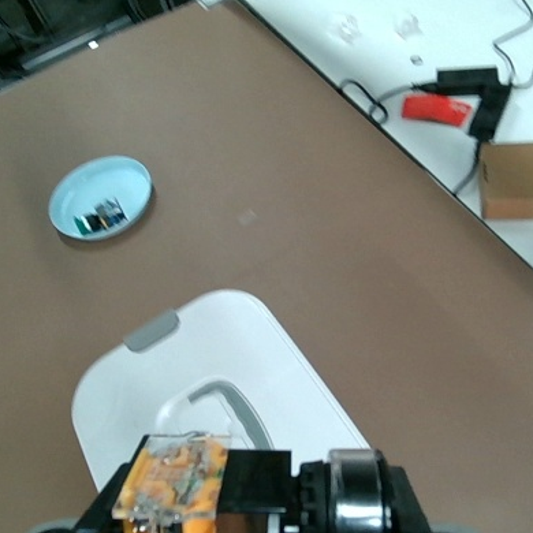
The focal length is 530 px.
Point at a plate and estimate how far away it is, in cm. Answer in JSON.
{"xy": [111, 182], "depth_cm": 94.6}
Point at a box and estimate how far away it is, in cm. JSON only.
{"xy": [530, 179], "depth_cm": 78.3}
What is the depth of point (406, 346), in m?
0.707
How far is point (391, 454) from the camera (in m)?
0.635
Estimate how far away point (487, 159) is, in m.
0.815
